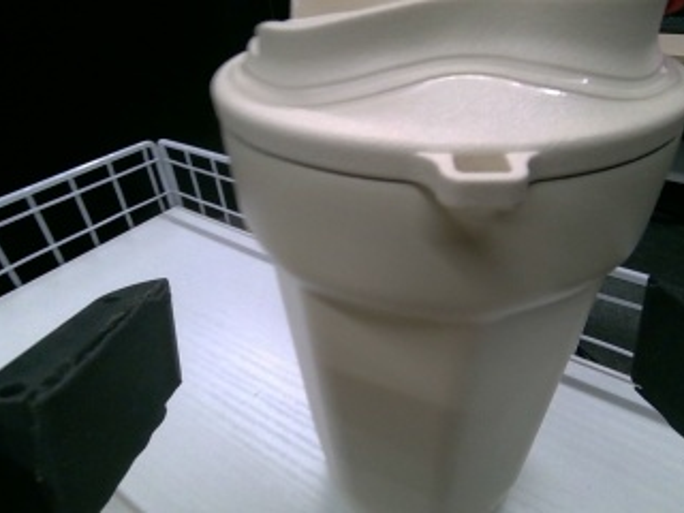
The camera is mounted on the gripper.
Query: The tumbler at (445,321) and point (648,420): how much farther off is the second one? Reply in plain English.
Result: The gap is 9.5 centimeters.
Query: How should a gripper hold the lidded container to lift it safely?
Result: Keep it upright, gripping its sides gently
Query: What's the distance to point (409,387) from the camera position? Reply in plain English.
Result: Depth: 9.8 centimeters.
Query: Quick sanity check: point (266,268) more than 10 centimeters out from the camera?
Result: Yes
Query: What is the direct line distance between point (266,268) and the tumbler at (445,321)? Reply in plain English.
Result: roughly 20.6 centimeters
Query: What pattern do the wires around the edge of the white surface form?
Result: The wires cross to form an open grid.
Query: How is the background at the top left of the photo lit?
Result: Very dark, almost black
